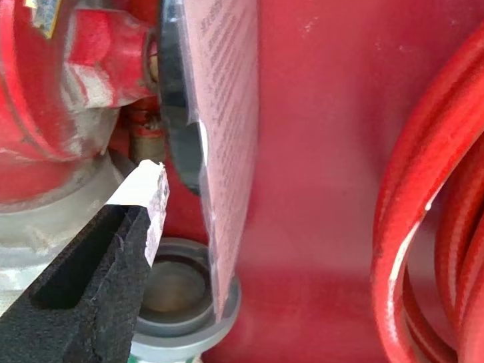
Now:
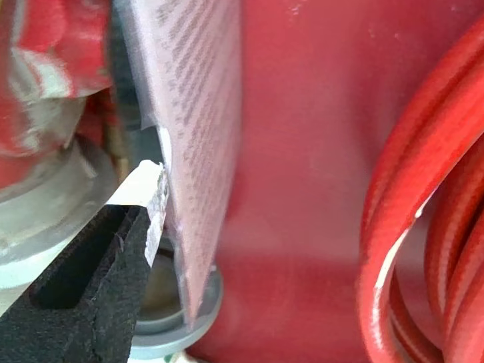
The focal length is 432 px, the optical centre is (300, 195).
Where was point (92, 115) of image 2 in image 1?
[120, 128]
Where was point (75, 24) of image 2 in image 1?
[118, 41]
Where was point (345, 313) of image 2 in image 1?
[358, 320]
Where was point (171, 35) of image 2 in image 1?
[209, 45]
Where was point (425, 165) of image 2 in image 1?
[433, 161]
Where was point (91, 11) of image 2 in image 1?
[131, 30]
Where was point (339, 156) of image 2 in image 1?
[349, 163]
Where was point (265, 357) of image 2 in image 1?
out of view
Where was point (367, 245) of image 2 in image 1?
[381, 239]
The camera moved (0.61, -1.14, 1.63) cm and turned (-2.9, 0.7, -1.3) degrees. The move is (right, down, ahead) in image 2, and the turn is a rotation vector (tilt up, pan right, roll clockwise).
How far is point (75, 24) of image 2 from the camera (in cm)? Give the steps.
In image 1: (118, 41)
Lens distortion: small
Corrected for the turn = (118, 41) rotated by (2.9, -0.7, 1.3) degrees = (112, 11)
Parallax in x = 112 - 75 = 37 px
Pixels from centre = 112 - 300 = -188 px
Depth = (focal length · move right - pixels from centre · move ahead) / parallax = (432 · 0.61 - (-188) · 1.63) / 37 = (263.52 - (-306.44)) / 37 = 569.96 / 37 = 15.4 cm
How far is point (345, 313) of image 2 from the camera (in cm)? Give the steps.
In image 1: (358, 320)
Lens distortion: small
Corrected for the turn = (358, 320) rotated by (2.9, -0.7, 1.3) degrees = (349, 298)
Parallax in y = 298 - 313 = -15 px
Pixels from centre = 298 - 195 = 103 px
Depth = (focal length · move down - pixels from centre · move ahead) / parallax = (432 · (-1.14) - 103 · 1.63) / (-15) = (-492.48 - 167.89) / (-15) = -660.37 / (-15) = 44.0 cm
